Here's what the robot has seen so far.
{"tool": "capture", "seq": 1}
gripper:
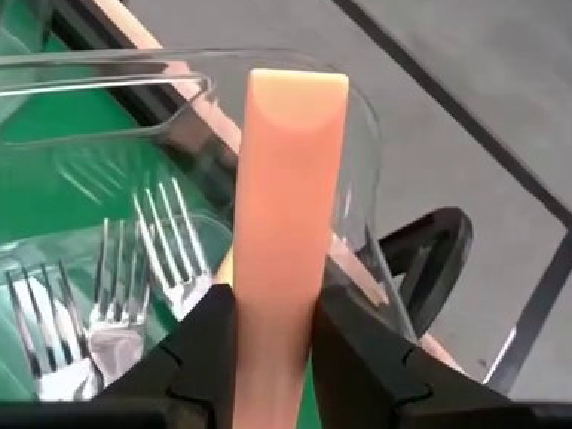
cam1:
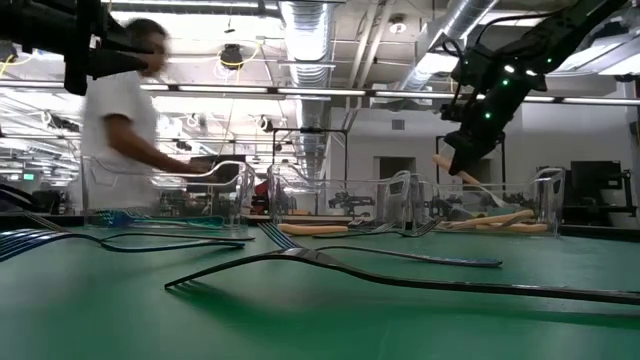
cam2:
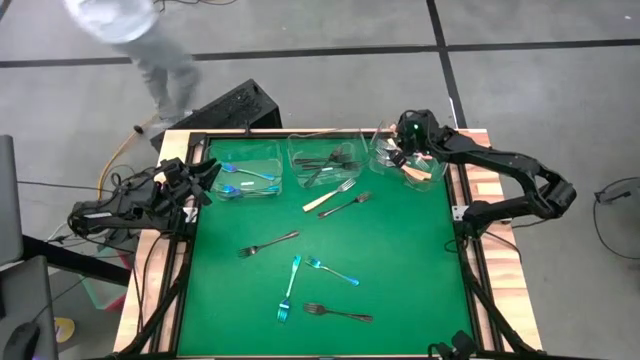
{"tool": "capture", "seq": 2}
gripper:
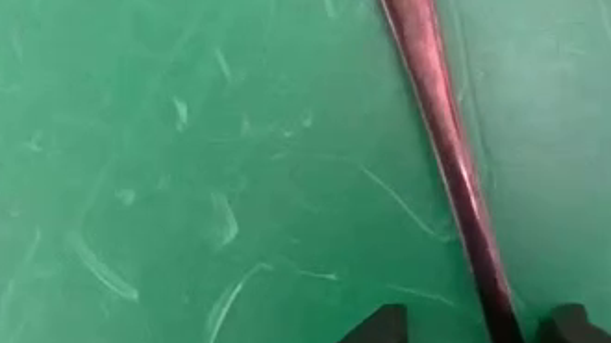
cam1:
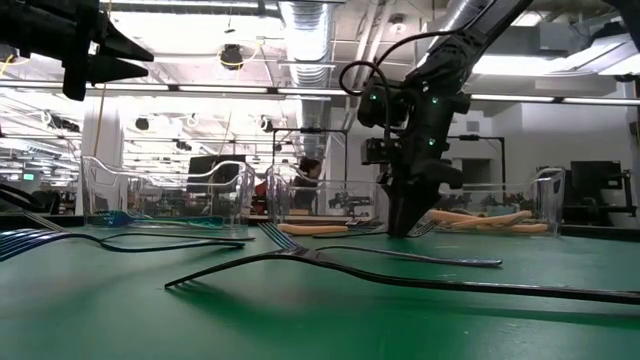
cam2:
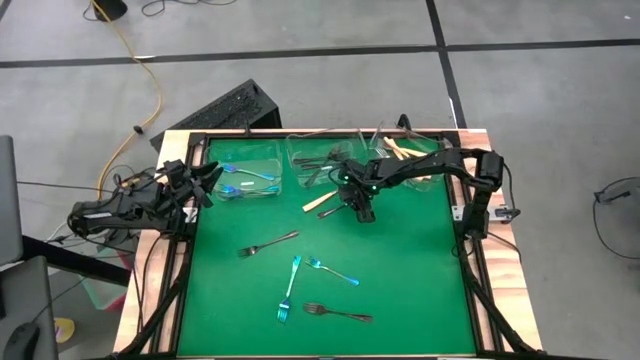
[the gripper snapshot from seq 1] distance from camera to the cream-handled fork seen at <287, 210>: 4.0 inches
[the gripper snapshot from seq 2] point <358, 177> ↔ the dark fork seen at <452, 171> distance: 0.6 inches
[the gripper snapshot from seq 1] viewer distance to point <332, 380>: 3.5 inches
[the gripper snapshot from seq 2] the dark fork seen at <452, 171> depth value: 3.6 inches
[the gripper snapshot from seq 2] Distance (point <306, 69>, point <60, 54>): 1.5 inches
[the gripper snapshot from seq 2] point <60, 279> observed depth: 4.1 inches
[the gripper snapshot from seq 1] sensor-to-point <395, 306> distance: 9.0 inches
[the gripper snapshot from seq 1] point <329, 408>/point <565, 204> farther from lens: point <565, 204>
